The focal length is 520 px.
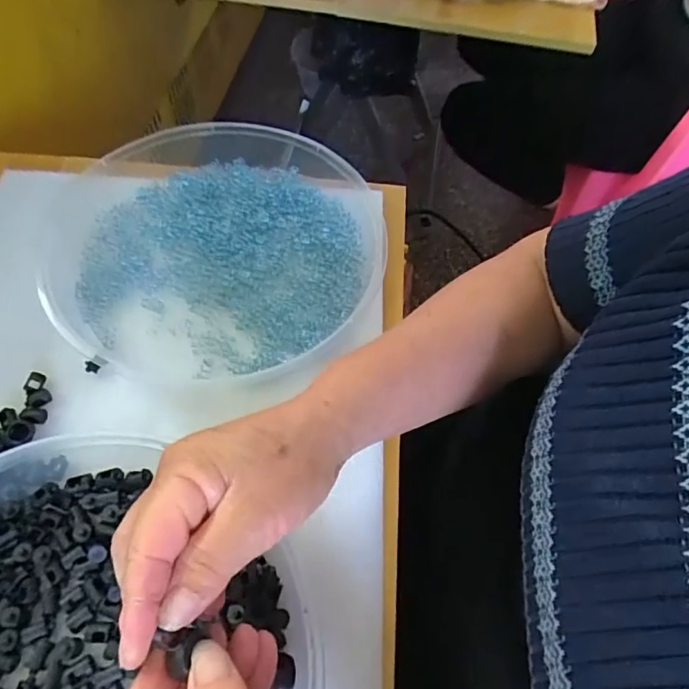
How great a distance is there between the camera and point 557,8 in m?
0.918

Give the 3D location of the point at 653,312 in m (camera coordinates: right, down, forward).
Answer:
(0.130, -0.013, 0.217)

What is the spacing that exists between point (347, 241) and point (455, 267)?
95.2 centimetres

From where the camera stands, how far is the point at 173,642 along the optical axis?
0.199 meters

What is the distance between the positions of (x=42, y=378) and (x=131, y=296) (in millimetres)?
82

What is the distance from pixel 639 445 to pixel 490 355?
0.364 ft

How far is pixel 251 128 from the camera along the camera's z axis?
17.73 inches

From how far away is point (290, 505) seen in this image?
0.214m

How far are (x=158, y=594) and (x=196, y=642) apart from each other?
0.025 m

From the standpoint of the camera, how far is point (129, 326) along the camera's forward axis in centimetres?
36.8

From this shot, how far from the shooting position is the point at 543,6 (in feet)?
3.031

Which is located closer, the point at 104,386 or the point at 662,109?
the point at 104,386

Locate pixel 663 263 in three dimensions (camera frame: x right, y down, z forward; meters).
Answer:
(0.137, -0.035, 0.222)

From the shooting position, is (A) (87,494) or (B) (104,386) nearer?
(A) (87,494)

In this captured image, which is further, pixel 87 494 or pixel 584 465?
pixel 87 494

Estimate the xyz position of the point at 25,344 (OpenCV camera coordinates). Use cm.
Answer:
(-22.0, 0.0, 35.6)

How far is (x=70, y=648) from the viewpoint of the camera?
0.853 feet

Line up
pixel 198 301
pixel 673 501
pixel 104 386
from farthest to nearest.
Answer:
pixel 198 301 > pixel 104 386 > pixel 673 501

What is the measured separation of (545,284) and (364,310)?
0.118 m

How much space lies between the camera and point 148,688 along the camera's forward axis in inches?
7.61

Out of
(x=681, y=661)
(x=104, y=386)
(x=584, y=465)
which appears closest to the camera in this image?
(x=681, y=661)

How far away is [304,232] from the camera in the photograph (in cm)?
41.9

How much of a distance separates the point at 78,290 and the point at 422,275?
0.945 metres
